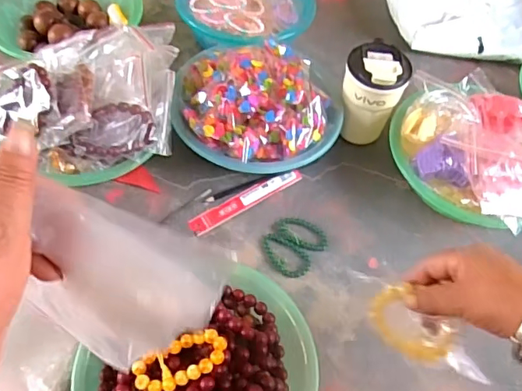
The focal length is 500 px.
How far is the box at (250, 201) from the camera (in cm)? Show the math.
Endpoints: (191, 230), (297, 170)
Actual size ≈ 16.8 cm
Apparent size = √((297 − 191)² + (230 − 170)²) = 122 px
Depth = focal length × actual size ÷ apparent size = 500 × 16.8 ÷ 122 = 68.9 cm
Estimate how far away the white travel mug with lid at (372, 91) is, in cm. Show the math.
Endpoints: (391, 44), (344, 139)
Actual size ≈ 15.3 cm
Apparent size = √((391 − 344)² + (139 − 44)²) = 106 px
Depth = focal length × actual size ÷ apparent size = 500 × 15.3 ÷ 106 = 72.2 cm
